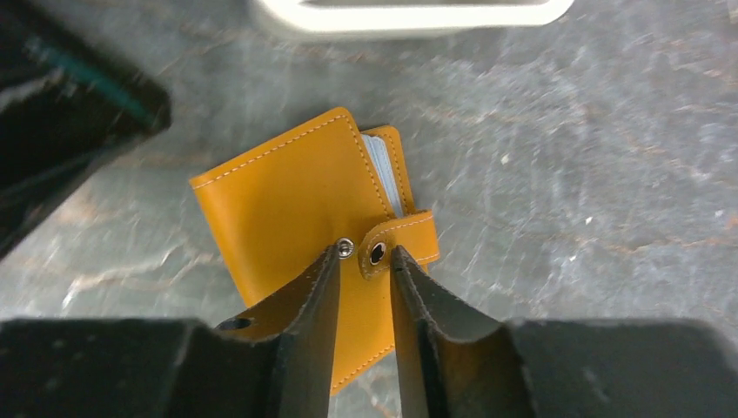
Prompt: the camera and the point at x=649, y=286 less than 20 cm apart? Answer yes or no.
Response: No

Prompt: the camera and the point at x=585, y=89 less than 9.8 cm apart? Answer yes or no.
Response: No

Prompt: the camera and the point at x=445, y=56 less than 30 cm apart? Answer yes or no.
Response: Yes

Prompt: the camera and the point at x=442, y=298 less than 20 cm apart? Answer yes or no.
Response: Yes

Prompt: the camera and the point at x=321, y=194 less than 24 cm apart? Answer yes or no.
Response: Yes

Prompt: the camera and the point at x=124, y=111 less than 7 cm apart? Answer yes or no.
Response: No

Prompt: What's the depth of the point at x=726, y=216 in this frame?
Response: 26.3 cm

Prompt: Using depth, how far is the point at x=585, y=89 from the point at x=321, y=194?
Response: 15.6 cm

